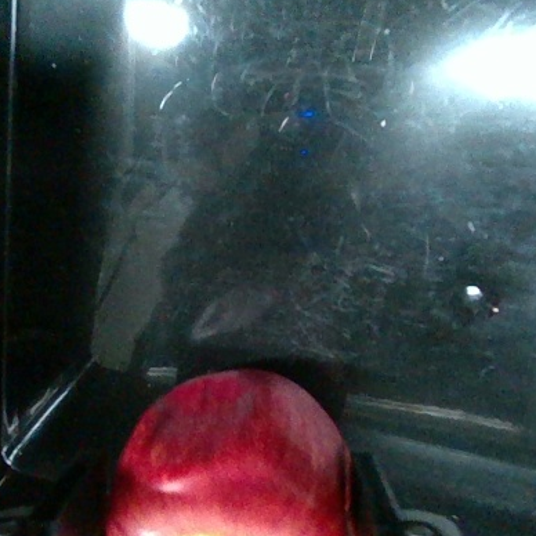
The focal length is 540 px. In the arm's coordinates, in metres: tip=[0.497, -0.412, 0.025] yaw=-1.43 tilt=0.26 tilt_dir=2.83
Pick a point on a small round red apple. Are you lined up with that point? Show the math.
Small round red apple: pixel (227, 498)
Spot straight below the gripper: (226, 491)
Gap right in the picture ≈ 0.008 m
Gap up in the picture ≈ 0.027 m
Picture right, in the arm's axes = (cos(yaw), sin(yaw)) = (cos(-1.43), sin(-1.43)) = (0.140, -0.990)
Picture up, in the arm's axes = (-sin(yaw), cos(yaw)) = (0.990, 0.140)
Move = gap right × picture right + gap up × picture up = 0.008 × (0.140, -0.990) + 0.027 × (0.990, 0.140) = (0.028, -0.004) m
Goal = tip + move = (0.497, -0.412) + (0.028, -0.004) = (0.525, -0.416) m
Length of the move = √(0.028² + (-0.004)²) = 0.028 m
Lined up (within 0.02 m)? 0.028 ≥ 0.02, so no
